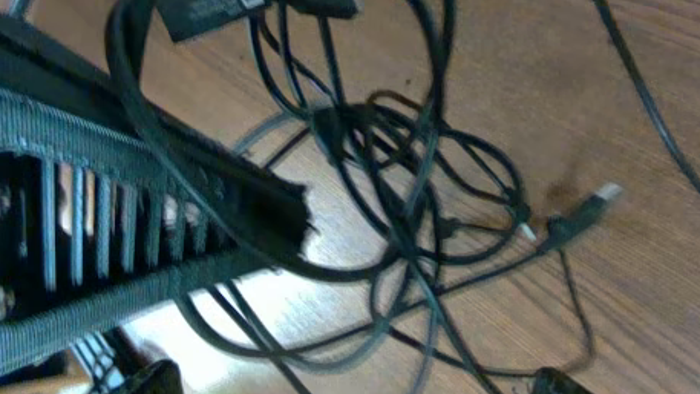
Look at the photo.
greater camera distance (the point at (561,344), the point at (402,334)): The point at (402,334).
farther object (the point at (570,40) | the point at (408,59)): The point at (408,59).
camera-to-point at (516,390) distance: 30.4 cm.
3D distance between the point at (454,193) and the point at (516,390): 13.0 cm.
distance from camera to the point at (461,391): 32.5 cm.
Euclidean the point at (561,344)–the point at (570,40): 18.0 cm.
